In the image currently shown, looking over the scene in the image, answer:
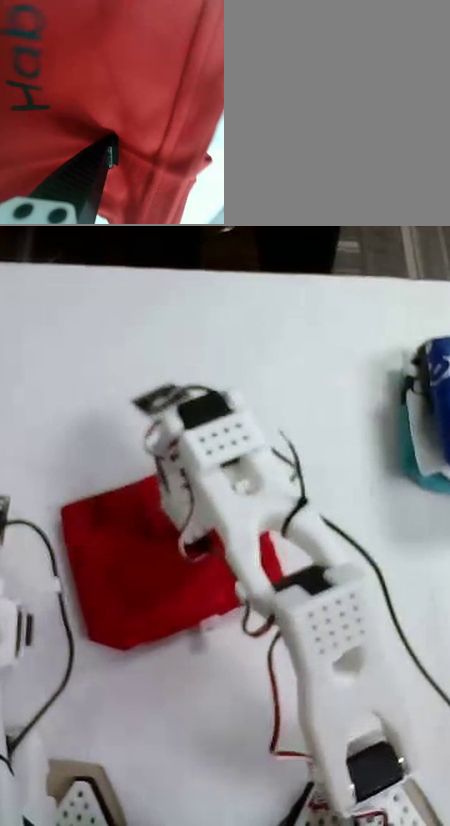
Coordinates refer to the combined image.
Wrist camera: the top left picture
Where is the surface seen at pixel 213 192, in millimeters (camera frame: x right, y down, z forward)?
(80, 64, 166)

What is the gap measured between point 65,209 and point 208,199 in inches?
5.57

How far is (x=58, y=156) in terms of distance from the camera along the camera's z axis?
0.445ft

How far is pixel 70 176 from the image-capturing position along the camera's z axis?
9.4 cm

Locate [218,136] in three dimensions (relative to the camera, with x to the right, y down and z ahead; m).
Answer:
(0.067, 0.015, 0.131)

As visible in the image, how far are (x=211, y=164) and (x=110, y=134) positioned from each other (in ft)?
0.25

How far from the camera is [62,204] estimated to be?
0.08 metres

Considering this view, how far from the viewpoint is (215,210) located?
180 millimetres

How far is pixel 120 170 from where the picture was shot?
137 mm

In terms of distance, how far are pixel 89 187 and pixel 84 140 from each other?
48 millimetres

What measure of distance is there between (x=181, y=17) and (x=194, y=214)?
0.560ft

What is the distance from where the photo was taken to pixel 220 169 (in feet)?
0.49

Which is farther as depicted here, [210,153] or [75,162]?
[210,153]

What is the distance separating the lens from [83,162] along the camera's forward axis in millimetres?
103

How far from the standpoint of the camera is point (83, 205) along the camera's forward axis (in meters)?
0.08

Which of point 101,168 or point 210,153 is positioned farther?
point 210,153
